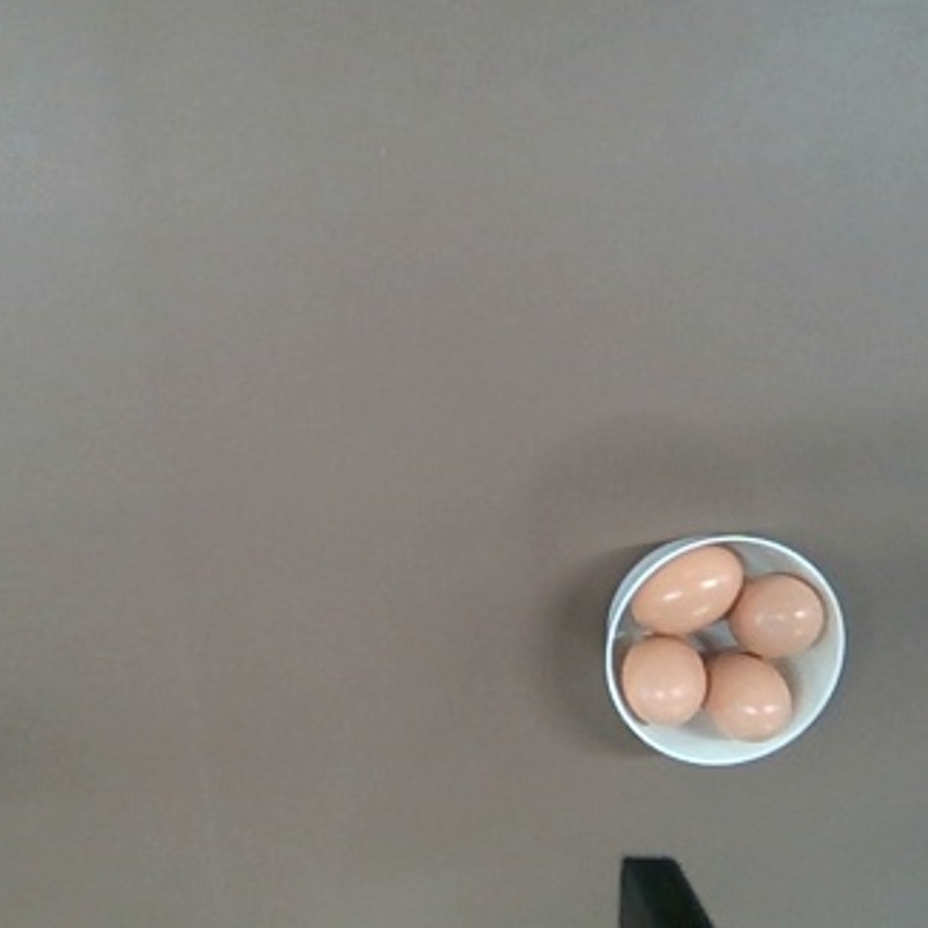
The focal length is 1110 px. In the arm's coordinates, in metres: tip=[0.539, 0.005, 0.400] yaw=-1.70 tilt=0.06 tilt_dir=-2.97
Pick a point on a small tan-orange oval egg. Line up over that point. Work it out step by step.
Small tan-orange oval egg: pixel (690, 593)
Going straight down, the gripper lands at: (332, 456)
Gap right in the image ≈ 0.174 m
Gap up in the image ≈ -0.065 m
Image right, in the arm's axes = (cos(yaw), sin(yaw)) = (cos(-1.70), sin(-1.70)) = (-0.129, -0.992)
Image up, in the arm's axes = (-sin(yaw), cos(yaw)) = (0.992, -0.129)
Move = gap right × image right + gap up × image up = 0.174 × (-0.129, -0.992) + (-0.065) × (0.992, -0.129) = (-0.087, -0.164) m
Goal = tip + move = (0.539, 0.005) + (-0.087, -0.164) = (0.452, -0.159) m
Length of the move = √((-0.087)² + (-0.164)²) = 0.186 m
Lined up already (within 0.02 m)? 0.186 ≥ 0.02, so no
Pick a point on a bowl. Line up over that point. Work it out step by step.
Bowl: pixel (696, 741)
Going straight down, the gripper lands at: (332, 456)
Gap right in the image ≈ 0.180 m
Gap up in the image ≈ -0.141 m
Image right, in the arm's axes = (cos(yaw), sin(yaw)) = (cos(-1.70), sin(-1.70)) = (-0.129, -0.992)
Image up, in the arm's axes = (-sin(yaw), cos(yaw)) = (0.992, -0.129)
Move = gap right × image right + gap up × image up = 0.180 × (-0.129, -0.992) + (-0.141) × (0.992, -0.129) = (-0.163, -0.160) m
Goal = tip + move = (0.539, 0.005) + (-0.163, -0.160) = (0.376, -0.155) m
Length of the move = √((-0.163)² + (-0.160)²) = 0.228 m
Lined up already (within 0.02 m)? 0.228 ≥ 0.02, so no
